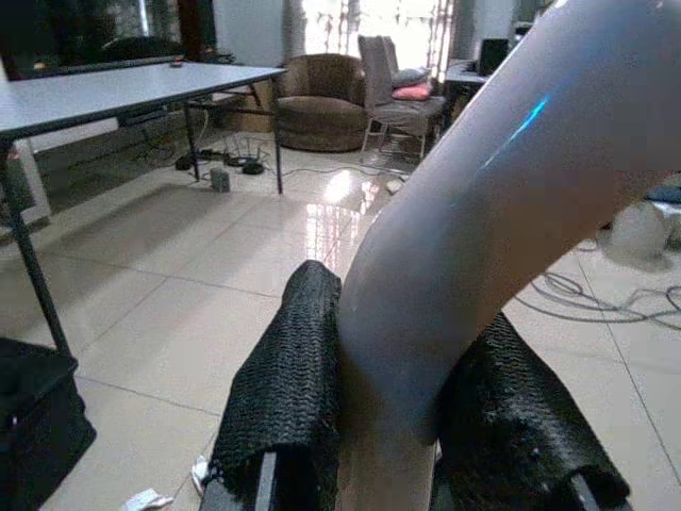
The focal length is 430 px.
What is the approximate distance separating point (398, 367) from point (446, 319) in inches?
0.42

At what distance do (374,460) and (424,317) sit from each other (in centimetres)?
3.4

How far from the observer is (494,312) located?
6.5 cm

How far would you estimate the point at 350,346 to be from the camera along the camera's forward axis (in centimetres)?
7.0

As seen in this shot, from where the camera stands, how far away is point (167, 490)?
0.926m

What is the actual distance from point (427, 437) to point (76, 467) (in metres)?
1.178

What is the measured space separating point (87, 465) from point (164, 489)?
200 mm

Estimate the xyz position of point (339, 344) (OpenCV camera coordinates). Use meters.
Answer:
(0.000, 0.015, 0.071)

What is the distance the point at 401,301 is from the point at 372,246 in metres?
0.011

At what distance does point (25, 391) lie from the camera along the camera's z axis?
0.845 meters

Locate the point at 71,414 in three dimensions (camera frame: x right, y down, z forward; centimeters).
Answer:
(-60.3, 36.1, 96.8)

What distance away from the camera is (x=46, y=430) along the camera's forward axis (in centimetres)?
90.2

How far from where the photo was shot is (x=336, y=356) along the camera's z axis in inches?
2.73

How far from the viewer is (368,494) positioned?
84 millimetres

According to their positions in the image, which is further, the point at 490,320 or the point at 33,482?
the point at 33,482

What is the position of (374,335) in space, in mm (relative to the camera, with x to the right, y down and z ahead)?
(5, 13, 66)

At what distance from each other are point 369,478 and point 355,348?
3.1 centimetres

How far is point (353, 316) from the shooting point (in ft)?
0.227

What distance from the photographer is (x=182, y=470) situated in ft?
3.158
